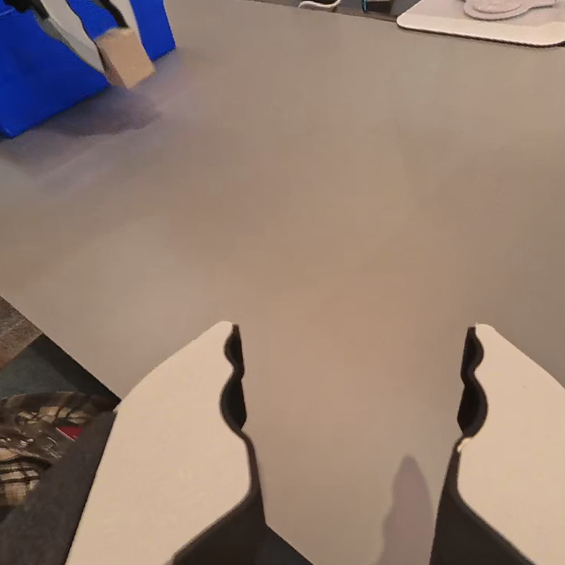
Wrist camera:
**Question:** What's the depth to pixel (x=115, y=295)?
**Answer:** 36.7 centimetres.

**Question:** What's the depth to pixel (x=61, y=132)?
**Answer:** 59.6 centimetres.

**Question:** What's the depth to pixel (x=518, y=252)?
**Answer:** 29.3 centimetres.

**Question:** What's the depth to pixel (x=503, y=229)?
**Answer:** 31.2 centimetres.

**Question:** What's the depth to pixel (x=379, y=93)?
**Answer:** 50.2 centimetres.

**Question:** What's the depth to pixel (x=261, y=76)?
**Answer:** 59.3 centimetres.

